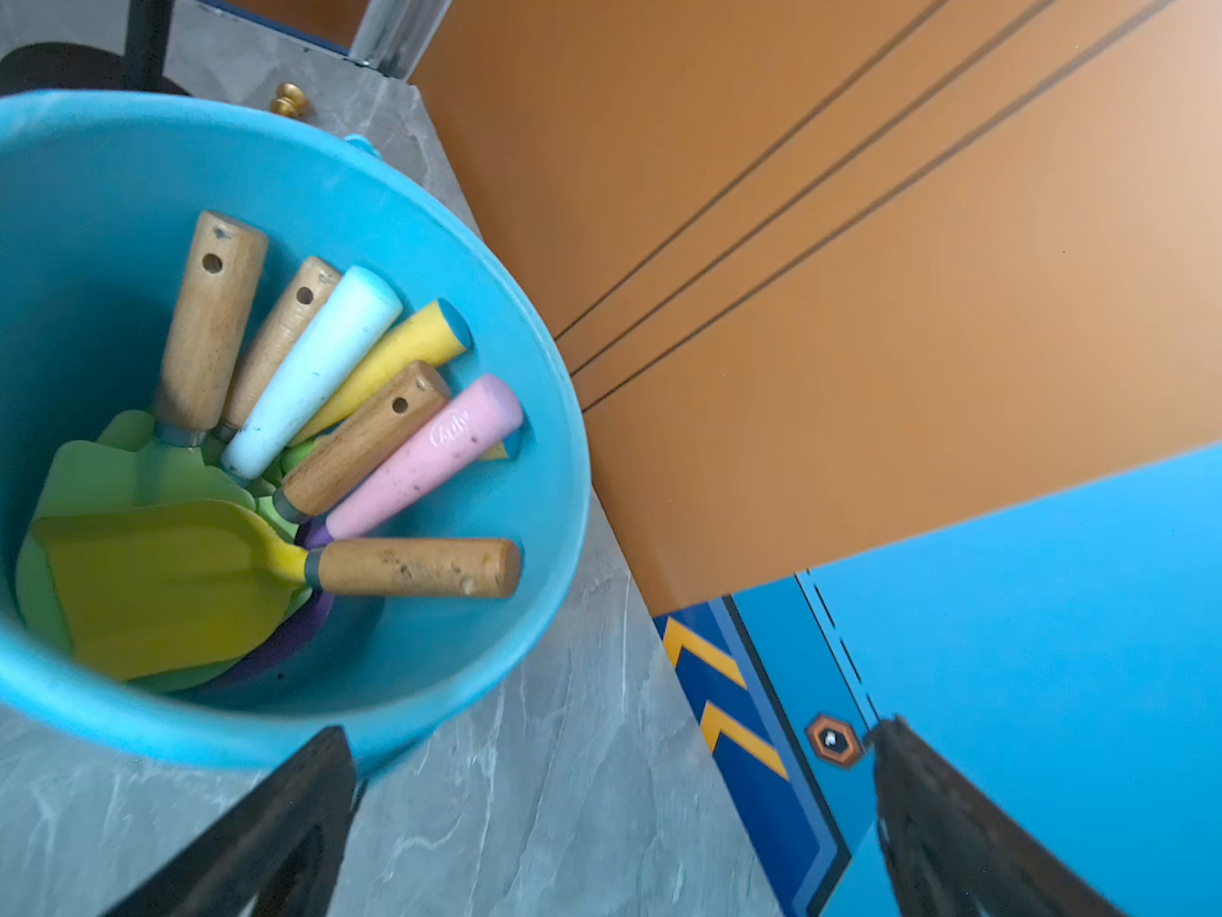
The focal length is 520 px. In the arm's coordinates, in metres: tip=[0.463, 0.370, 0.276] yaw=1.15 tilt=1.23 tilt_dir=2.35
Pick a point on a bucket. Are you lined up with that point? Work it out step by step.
Bucket: pixel (48, 199)
Going straight down, the gripper lands at: (226, 807)
Gap right in the image ≈ -0.134 m
Gap up in the image ≈ 0.130 m
Image right, in the arm's axes = (cos(yaw), sin(yaw)) = (cos(1.15), sin(1.15)) = (0.408, 0.913)
Image up, in the arm's axes = (-sin(yaw), cos(yaw)) = (-0.913, 0.408)
Move = gap right · image right + gap up · image up = -0.134 · (0.408, 0.913) + 0.130 · (-0.913, 0.408) = (-0.173, -0.069) m
Goal = tip + move = (0.463, 0.370) + (-0.173, -0.069) = (0.290, 0.301) m
Length of the move = √((-0.173)² + (-0.069)²) = 0.186 m
Lined up (within 0.02 m)? 0.186 ≥ 0.02, so no
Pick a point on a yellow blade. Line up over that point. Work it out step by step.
Yellow blade: pixel (177, 581)
Going straight down, the gripper lands at: (226, 807)
Gap right in the image ≈ -0.060 m
Gap up in the image ≈ 0.070 m
Image right, in the arm's axes = (cos(yaw), sin(yaw)) = (cos(1.15), sin(1.15)) = (0.408, 0.913)
Image up, in the arm's axes = (-sin(yaw), cos(yaw)) = (-0.913, 0.408)
Move = gap right · image right + gap up · image up = -0.060 · (0.408, 0.913) + 0.070 · (-0.913, 0.408) = (-0.088, -0.026) m
Goal = tip + move = (0.463, 0.370) + (-0.088, -0.026) = (0.375, 0.344) m
Length of the move = √((-0.088)² + (-0.026)²) = 0.092 m
Lined up to begin with (within 0.02 m)? 0.092 ≥ 0.02, so no
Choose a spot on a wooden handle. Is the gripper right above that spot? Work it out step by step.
Wooden handle: pixel (224, 264)
Going straight down, the gripper lands at: (226, 807)
Gap right in the image ≈ -0.095 m
Gap up in the image ≈ 0.155 m
Image right, in the arm's axes = (cos(yaw), sin(yaw)) = (cos(1.15), sin(1.15)) = (0.408, 0.913)
Image up, in the arm's axes = (-sin(yaw), cos(yaw)) = (-0.913, 0.408)
Move = gap right · image right + gap up · image up = -0.095 · (0.408, 0.913) + 0.155 · (-0.913, 0.408) = (-0.180, -0.023) m
Goal = tip + move = (0.463, 0.370) + (-0.180, -0.023) = (0.283, 0.347) m
Length of the move = √((-0.180)² + (-0.023)²) = 0.181 m
Lined up (within 0.02 m)? 0.181 ≥ 0.02, so no
